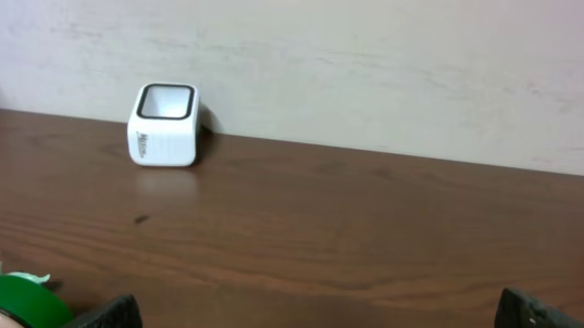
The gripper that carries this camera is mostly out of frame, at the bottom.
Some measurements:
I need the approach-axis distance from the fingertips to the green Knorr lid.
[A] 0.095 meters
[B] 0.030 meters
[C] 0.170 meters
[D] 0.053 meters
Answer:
[A] 0.095 meters
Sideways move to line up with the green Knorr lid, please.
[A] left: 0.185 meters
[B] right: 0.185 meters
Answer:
[A] left: 0.185 meters
